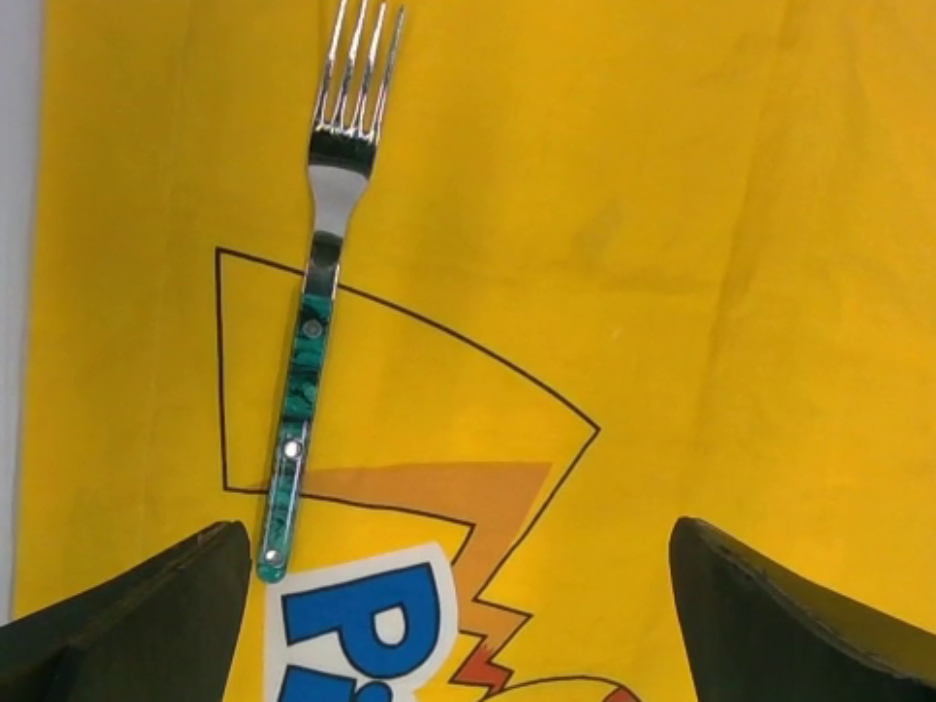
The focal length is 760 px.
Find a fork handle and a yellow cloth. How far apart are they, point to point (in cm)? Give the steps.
Fork handle: at (293, 439), depth ≈ 28.7 cm
Yellow cloth: at (702, 241), depth ≈ 31.2 cm
Difference in the image plane ≈ 18.3 cm
Depth difference = 31.2 - 28.7 = 2.5 cm
Distance = sqrt(difference in the image plane^2 + depth difference^2) = sqrt(18.3^2 + 2.5^2) = 18.5 cm
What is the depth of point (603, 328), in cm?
31.2
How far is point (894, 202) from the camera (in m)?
0.329
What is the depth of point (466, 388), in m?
0.305
